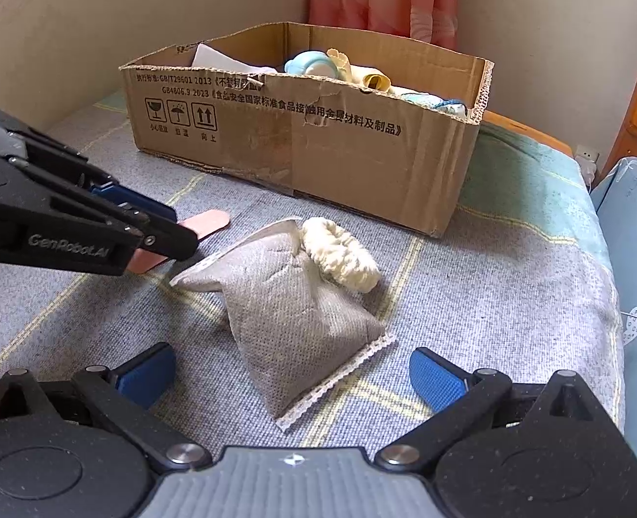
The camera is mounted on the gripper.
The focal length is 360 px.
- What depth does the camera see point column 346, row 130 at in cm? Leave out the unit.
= 18.7
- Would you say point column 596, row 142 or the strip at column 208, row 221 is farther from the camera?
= point column 596, row 142
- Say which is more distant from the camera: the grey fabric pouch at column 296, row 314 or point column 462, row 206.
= point column 462, row 206
